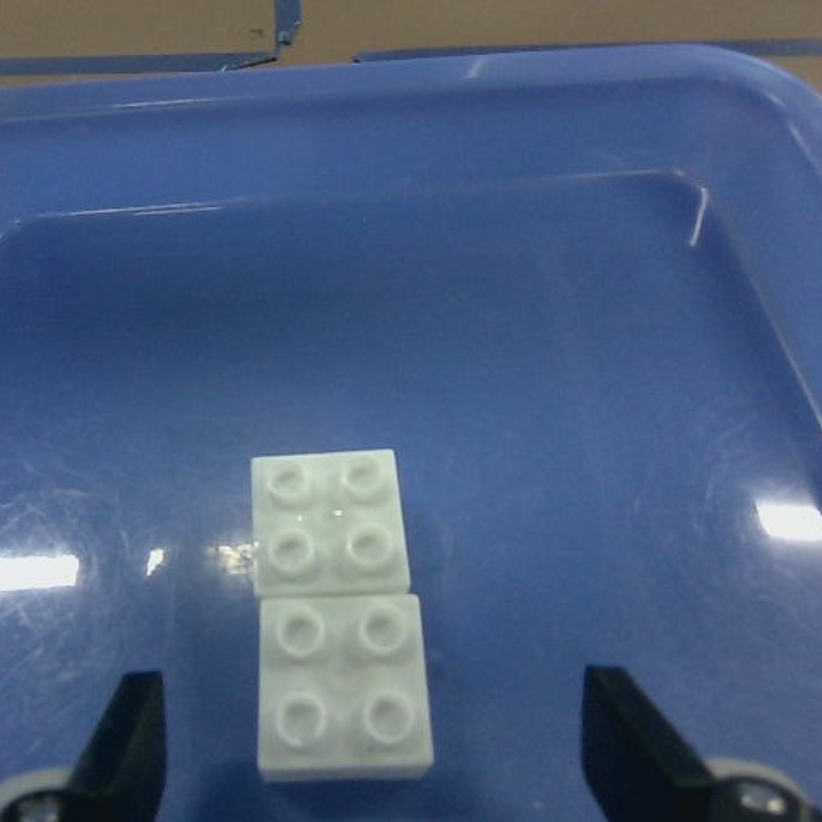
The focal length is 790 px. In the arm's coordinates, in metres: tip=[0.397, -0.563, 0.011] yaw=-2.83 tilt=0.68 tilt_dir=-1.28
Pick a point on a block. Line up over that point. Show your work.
Block: at (345, 706)
Spot straight below the gripper: (372, 703)
Gap right in the picture ≈ -0.006 m
Gap up in the picture ≈ -0.003 m
Picture right, in the arm's axes = (cos(yaw), sin(yaw)) = (cos(-2.83), sin(-2.83)) = (-0.952, -0.307)
Picture up, in the arm's axes = (-sin(yaw), cos(yaw)) = (0.307, -0.952)
Move = gap right · picture right + gap up · picture up = -0.006 · (-0.952, -0.307) + (-0.003) · (0.307, -0.952) = (0.005, 0.005) m
New position = tip + move = (0.397, -0.563) + (0.005, 0.005) = (0.402, -0.558) m
Length of the move = √(0.005² + 0.005²) = 0.007 m
Lined up to begin with (within 0.02 m)? 0.007 < 0.02, so yes
